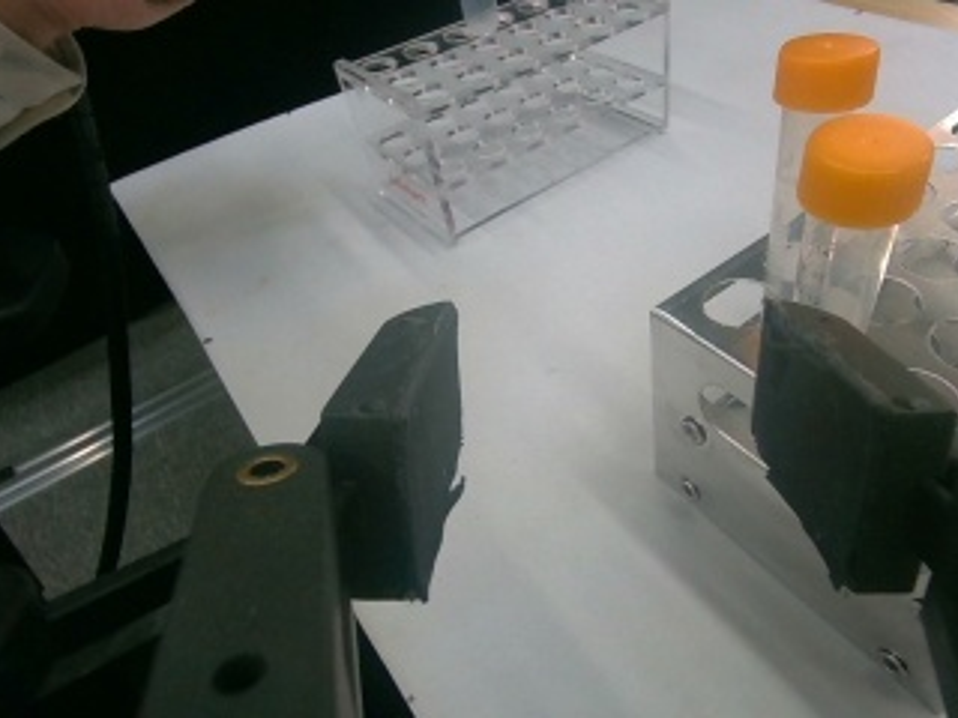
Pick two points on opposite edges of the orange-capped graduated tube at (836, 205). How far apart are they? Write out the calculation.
Real span ≈ 1.8 cm
Opposite edges: (797, 188), (896, 231)
Apparent span = √((896 - 797)² + (231 - 188)²) = 108 px
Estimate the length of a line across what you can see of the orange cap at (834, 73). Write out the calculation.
Real span ≈ 2.0 cm
Opposite edges: (776, 73), (875, 73)
Apparent span = 875 - 776 = 99 px
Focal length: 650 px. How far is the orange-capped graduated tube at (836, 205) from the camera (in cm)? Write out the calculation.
Distance from the camera = focal length × real span / apparent span = 650 × 1.8 / 108 = 10.8 cm
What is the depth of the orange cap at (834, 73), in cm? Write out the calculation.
Distance from the camera = focal length × real span / apparent span = 650 × 2.0 / 99 = 13.1 cm
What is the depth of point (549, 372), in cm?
25.7
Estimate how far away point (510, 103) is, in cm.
30.9
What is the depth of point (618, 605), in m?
0.189
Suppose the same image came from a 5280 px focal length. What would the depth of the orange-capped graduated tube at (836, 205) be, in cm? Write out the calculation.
Distance from the camera = focal length × real span / apparent span = 5280 × 1.8 / 108 = 88.0 cm
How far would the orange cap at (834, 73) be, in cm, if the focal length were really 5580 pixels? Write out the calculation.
Distance from the camera = focal length × real span / apparent span = 5580 × 2.0 / 99 = 112.7 cm
